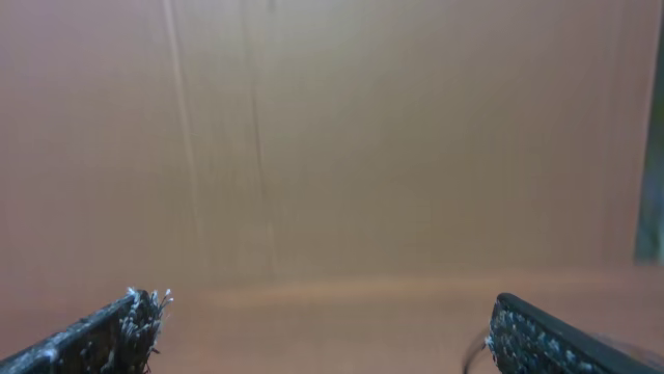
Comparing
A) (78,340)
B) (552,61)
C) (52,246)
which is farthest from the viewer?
(52,246)

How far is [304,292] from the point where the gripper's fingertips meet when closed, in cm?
57.5

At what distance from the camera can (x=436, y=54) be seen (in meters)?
0.57

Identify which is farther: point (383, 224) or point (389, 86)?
point (383, 224)

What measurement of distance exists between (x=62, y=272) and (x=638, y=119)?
1133 millimetres

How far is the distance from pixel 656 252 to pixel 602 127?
254 millimetres

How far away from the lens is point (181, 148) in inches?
25.13

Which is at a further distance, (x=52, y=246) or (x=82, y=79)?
(x=52, y=246)

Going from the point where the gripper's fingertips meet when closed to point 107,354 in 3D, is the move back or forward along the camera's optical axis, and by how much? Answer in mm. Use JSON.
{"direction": "back", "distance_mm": 20}

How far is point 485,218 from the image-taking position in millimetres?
615

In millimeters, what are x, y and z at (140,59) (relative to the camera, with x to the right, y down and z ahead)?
(-343, -228, 608)

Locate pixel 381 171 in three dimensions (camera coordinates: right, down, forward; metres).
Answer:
(0.095, -0.024, 0.616)

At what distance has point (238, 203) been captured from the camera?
64.9 centimetres

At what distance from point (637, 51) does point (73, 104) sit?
99.5cm

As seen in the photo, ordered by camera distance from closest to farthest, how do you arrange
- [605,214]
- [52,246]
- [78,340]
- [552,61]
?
[78,340] → [552,61] → [605,214] → [52,246]

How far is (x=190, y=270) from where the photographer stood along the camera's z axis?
0.68 m

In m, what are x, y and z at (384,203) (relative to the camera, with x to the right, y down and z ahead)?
(0.103, 0.033, 0.625)

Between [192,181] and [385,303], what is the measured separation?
1.388ft

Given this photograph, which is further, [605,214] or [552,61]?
[605,214]

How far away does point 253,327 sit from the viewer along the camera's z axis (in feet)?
1.77

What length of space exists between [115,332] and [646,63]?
2.532ft

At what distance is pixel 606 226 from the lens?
60.0 centimetres

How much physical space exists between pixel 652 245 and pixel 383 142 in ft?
1.69

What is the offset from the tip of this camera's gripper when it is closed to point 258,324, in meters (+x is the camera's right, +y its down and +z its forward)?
(-0.114, 0.191, 0.450)

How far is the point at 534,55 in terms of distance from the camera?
555 mm

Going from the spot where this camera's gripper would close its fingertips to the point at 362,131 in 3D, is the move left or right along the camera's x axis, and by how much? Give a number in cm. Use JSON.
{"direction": "right", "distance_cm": 6.1}

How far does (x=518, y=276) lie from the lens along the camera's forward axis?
0.61 m
